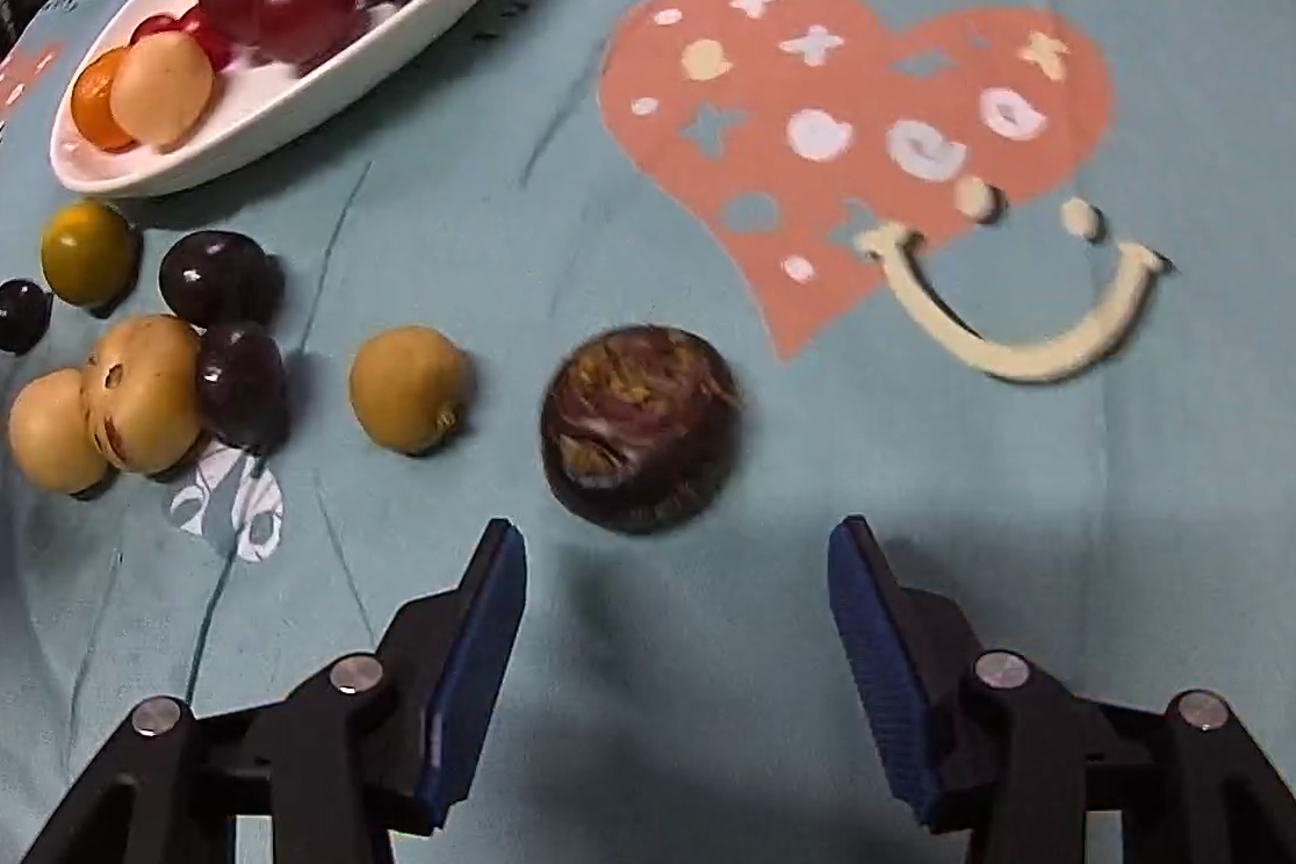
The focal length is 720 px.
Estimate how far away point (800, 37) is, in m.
0.201
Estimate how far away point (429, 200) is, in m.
0.192
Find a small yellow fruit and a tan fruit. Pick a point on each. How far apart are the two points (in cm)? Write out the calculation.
Small yellow fruit: pixel (409, 379), depth ≈ 14.6 cm
Tan fruit: pixel (138, 374), depth ≈ 14.8 cm
Gap in the image plane ≈ 8.3 cm
Depth gap = 14.8 - 14.6 = 0.2 cm
Total distance = sqrt(gap in the image plane^2 + depth gap^2) = sqrt(8.3^2 + 0.2^2) = 8.3 cm
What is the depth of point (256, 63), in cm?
23.9
